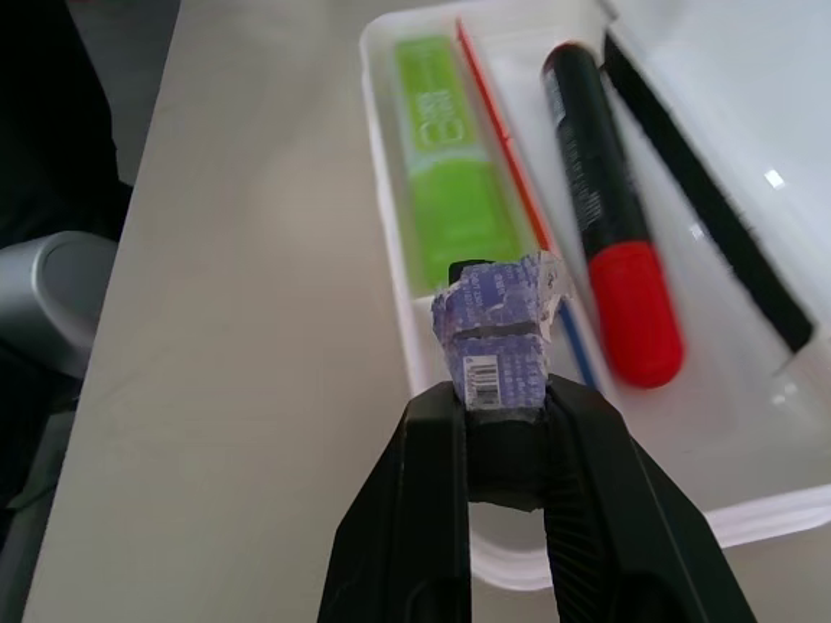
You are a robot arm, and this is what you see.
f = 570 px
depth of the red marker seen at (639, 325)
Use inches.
5.3 inches
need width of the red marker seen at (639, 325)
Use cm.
1.7 centimeters
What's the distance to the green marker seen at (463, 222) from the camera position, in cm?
15.5 centimeters
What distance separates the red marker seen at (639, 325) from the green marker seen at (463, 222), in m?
0.054 meters
